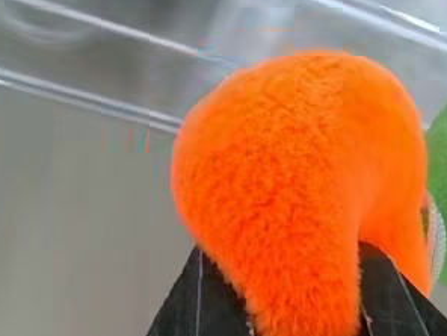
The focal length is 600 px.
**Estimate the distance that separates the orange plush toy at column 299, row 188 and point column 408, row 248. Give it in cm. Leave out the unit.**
3.8

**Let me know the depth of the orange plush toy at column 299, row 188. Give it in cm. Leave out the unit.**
7.3

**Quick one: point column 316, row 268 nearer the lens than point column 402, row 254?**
yes

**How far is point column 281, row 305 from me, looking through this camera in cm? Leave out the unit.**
6.8

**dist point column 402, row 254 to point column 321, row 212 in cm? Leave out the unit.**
3.4

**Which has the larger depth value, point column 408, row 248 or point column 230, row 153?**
point column 408, row 248

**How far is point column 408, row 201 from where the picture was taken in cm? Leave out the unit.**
9.6

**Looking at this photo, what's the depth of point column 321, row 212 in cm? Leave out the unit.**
7.3

